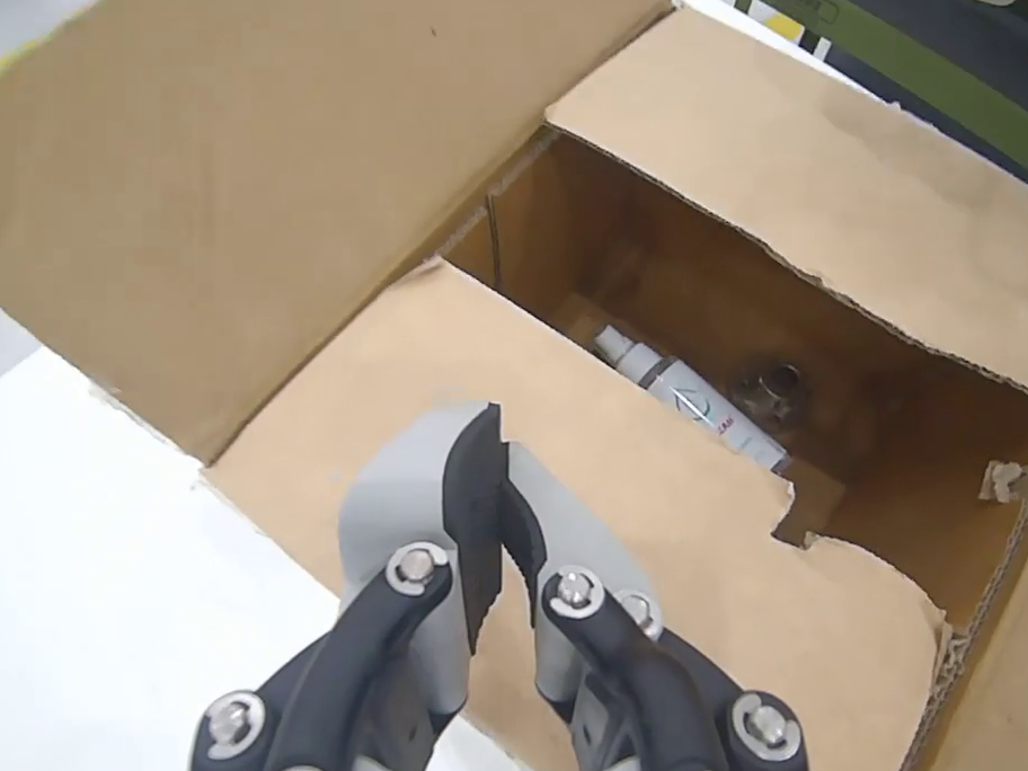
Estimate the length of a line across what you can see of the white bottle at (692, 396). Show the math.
Actual span ≈ 13.8 cm
Endpoints: (600, 331), (786, 462)
Apparent span = √((786 - 600)² + (462 - 331)²) = 228 px
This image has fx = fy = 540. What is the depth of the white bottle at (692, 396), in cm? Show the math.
Depth = focal length · actual span / apparent span = 540 · 13.8 / 228 = 32.7 cm
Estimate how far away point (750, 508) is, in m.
0.177
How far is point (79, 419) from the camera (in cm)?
37.1
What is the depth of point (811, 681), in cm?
15.7
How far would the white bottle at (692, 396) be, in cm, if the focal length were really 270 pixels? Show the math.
Depth = focal length · actual span / apparent span = 270 · 13.8 / 228 = 16.3 cm
